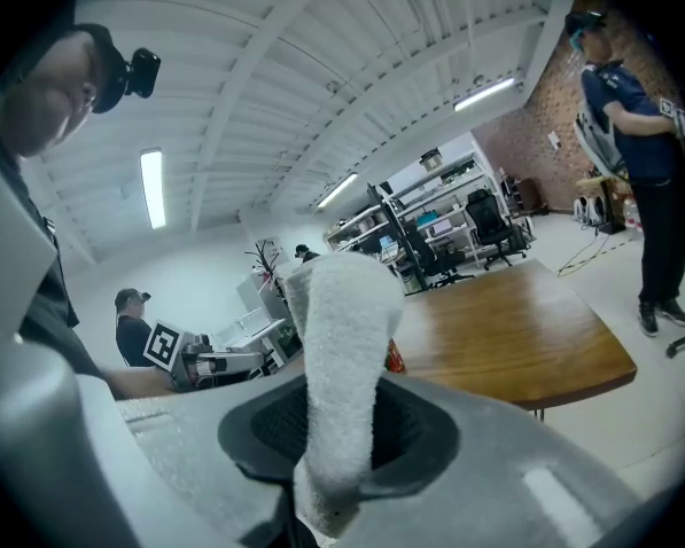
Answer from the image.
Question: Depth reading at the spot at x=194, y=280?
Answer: 2.13 m

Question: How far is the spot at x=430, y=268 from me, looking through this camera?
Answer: 2.26 m

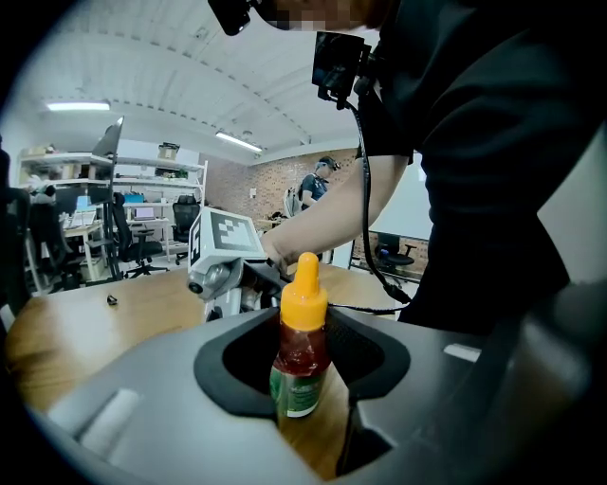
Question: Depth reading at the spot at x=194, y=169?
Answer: 2.47 m

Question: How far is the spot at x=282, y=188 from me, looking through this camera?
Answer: 3.69 m

